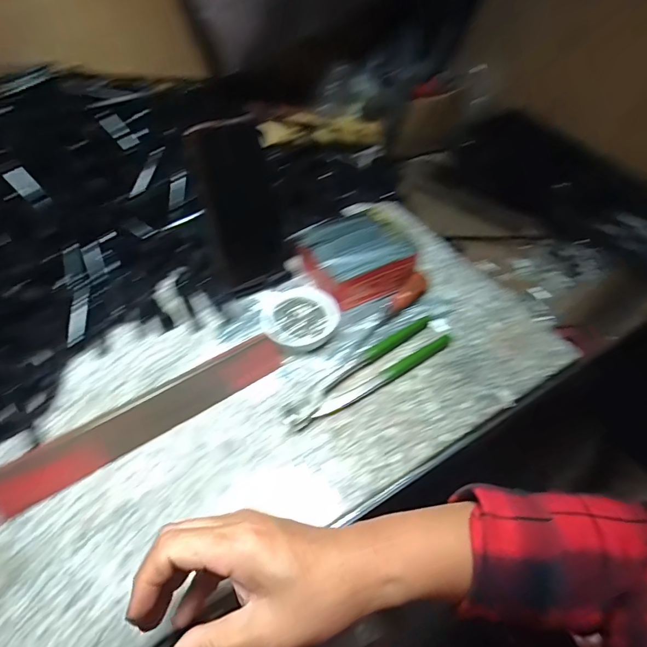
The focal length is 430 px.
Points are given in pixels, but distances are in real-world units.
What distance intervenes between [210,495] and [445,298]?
34.1cm

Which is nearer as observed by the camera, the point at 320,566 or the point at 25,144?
the point at 320,566

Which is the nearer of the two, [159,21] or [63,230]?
[63,230]

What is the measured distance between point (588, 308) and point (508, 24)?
458mm

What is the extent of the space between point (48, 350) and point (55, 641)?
0.25 m

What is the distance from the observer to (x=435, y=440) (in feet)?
1.29

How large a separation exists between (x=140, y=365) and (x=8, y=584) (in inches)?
7.89

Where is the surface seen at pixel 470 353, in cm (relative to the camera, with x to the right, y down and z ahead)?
(15.8, 3.3, 46.3)

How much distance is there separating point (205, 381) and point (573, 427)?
26.61 inches

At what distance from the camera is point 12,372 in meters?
0.40

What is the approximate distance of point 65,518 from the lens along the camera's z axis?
340 millimetres

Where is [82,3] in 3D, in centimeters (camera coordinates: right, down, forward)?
(-30.7, -40.8, 54.8)

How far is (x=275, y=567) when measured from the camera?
0.22 meters

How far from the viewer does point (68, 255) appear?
470mm

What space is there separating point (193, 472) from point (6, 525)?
0.14 meters

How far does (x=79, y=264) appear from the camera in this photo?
1.556ft

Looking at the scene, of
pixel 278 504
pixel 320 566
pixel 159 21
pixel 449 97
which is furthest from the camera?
pixel 449 97

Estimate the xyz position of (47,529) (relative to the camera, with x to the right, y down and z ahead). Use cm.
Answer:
(-21.4, 16.0, 33.5)

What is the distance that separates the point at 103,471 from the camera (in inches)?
14.35

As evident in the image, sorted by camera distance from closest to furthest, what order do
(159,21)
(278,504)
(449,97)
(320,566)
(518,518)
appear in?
(320,566) < (518,518) < (278,504) < (159,21) < (449,97)

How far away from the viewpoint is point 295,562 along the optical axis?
0.23 m

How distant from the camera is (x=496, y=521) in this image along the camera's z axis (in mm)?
266
